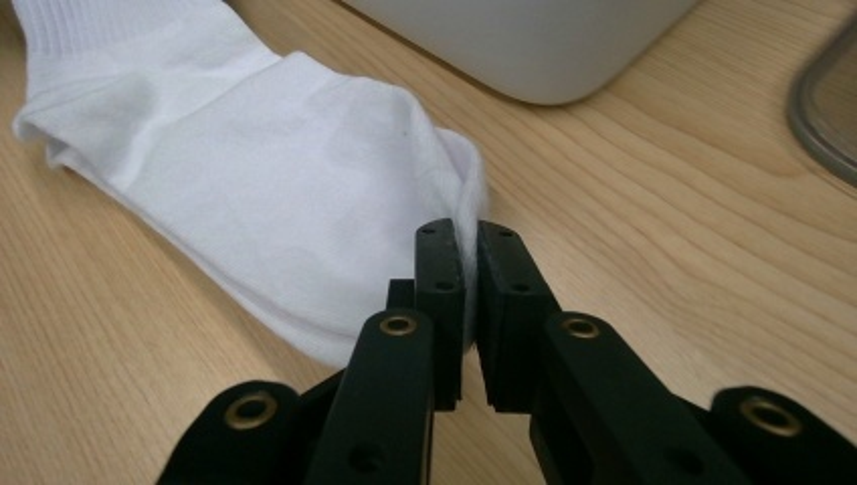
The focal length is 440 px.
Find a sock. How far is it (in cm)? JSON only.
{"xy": [281, 160], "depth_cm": 15.0}
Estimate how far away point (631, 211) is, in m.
0.148
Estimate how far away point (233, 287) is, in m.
0.129
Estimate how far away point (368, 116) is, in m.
0.150
